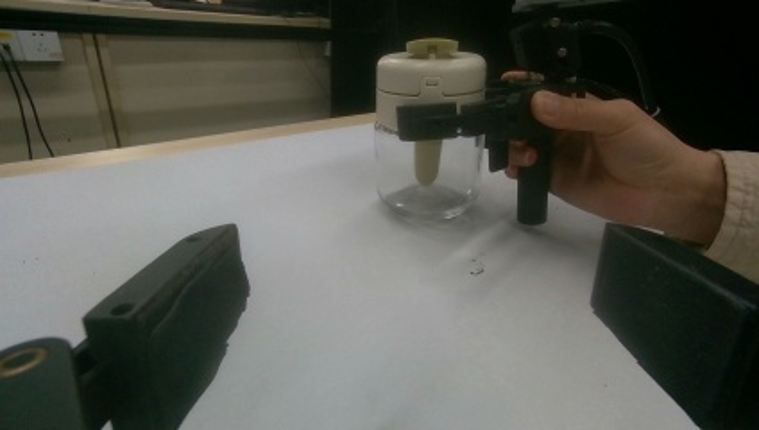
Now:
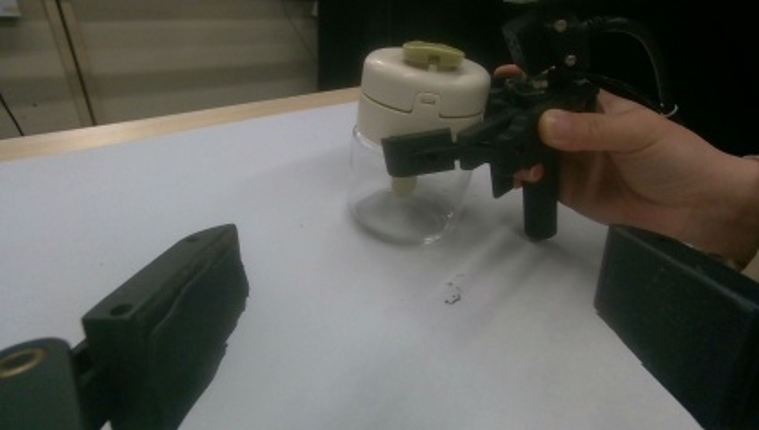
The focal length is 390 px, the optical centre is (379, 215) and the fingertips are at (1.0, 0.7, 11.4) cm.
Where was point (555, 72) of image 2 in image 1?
[550, 66]
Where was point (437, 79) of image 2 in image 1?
[438, 65]
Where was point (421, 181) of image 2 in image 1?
[442, 171]
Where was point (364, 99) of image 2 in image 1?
[379, 94]
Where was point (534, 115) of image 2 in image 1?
[527, 93]
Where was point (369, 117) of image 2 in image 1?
[386, 107]
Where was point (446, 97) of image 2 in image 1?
[447, 78]
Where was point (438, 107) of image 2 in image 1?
[441, 88]
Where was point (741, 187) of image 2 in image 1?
[704, 172]
